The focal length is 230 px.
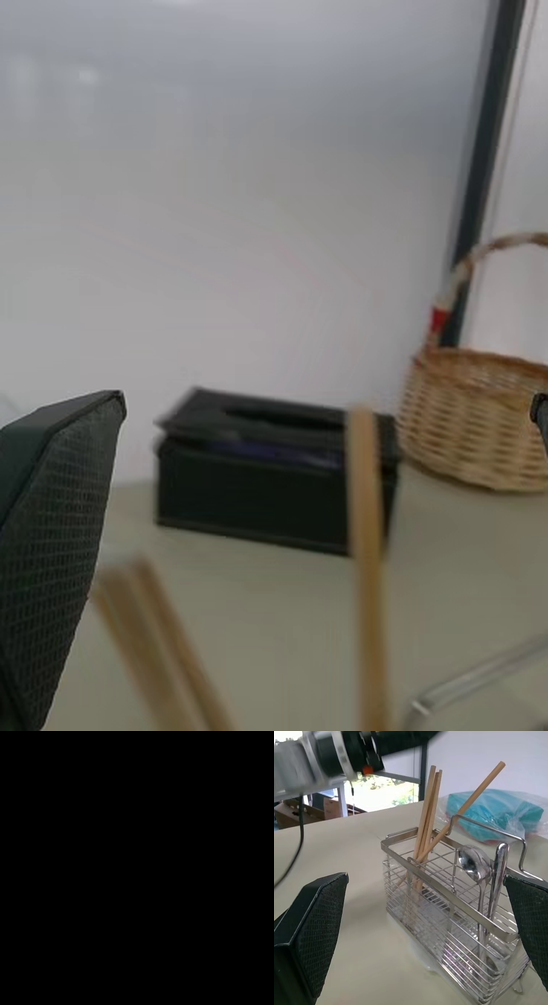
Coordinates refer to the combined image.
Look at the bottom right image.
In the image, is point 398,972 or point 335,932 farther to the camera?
point 398,972

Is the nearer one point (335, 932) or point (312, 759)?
point (335, 932)

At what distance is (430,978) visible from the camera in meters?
0.284

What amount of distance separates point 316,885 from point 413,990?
0.795 ft

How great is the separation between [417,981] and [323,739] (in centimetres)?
29.2

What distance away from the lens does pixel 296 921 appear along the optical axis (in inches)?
2.35

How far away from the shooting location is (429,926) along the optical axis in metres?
0.296

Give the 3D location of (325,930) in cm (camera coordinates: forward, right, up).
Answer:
(7.2, -2.8, -2.0)

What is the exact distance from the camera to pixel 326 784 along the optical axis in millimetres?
251

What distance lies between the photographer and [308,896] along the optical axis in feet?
0.227

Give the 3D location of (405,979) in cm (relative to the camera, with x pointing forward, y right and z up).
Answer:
(28.1, -0.7, -13.9)

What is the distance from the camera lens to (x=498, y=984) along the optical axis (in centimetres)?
22.8

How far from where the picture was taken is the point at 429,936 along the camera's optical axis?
30.3cm

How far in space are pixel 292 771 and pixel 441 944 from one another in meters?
0.261

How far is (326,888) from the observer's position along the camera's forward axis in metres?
0.075

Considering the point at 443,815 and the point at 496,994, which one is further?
the point at 443,815

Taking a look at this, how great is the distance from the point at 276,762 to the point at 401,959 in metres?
0.276

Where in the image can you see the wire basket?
(453, 919)
